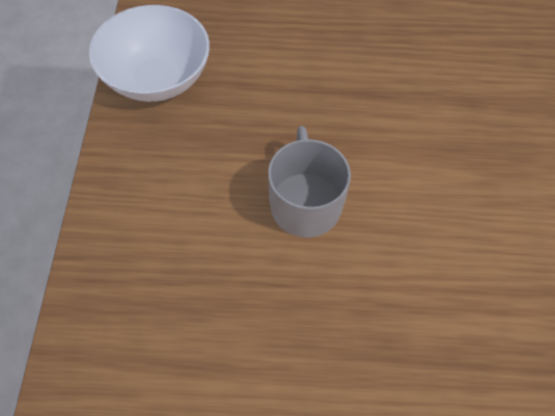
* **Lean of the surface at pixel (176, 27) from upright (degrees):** 29°
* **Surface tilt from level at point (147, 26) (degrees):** 59°
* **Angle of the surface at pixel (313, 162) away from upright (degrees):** 2°
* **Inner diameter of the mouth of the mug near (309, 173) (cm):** 8.4 centimetres
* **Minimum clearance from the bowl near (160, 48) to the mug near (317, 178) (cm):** 14.5 centimetres
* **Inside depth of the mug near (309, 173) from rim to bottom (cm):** 6.3 centimetres
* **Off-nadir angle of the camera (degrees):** 30°
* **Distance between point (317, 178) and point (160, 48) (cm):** 29.4 centimetres
